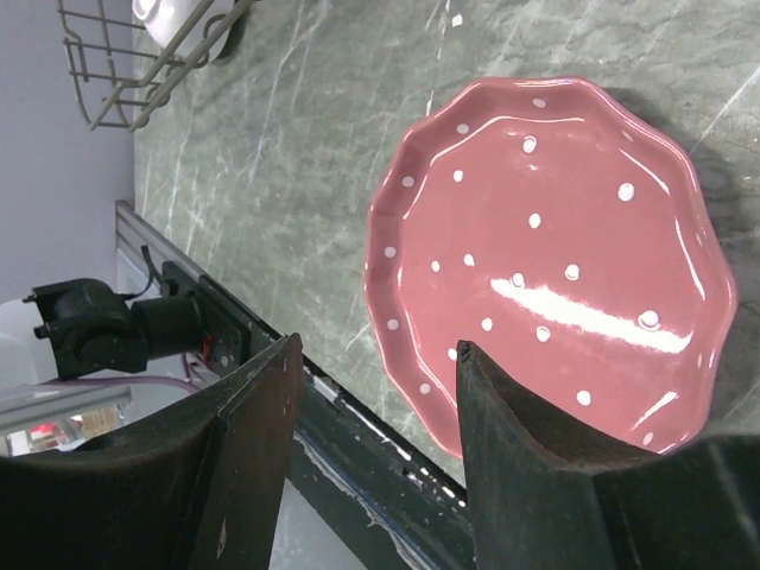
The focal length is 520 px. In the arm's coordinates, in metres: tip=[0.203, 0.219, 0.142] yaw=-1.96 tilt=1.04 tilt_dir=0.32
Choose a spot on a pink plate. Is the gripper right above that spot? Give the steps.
Pink plate: pixel (545, 254)
Going straight down, the gripper lands at: (585, 295)
Gap right in the image: about -0.020 m
Gap up in the image: about 0.017 m
Image right, in the arm's axes = (cos(yaw), sin(yaw)) = (cos(-1.96), sin(-1.96)) = (-0.379, -0.925)
Image up, in the arm's axes = (-sin(yaw), cos(yaw)) = (0.925, -0.379)
Move = gap right * image right + gap up * image up = -0.020 * (-0.379, -0.925) + 0.017 * (0.925, -0.379) = (0.023, 0.012) m
New position = tip + move = (0.203, 0.219) + (0.023, 0.012) = (0.226, 0.231) m
Length of the move = sqrt(0.023^2 + 0.012^2) = 0.026 m
Lined up (within 0.02 m)? 0.026 >= 0.02, so no
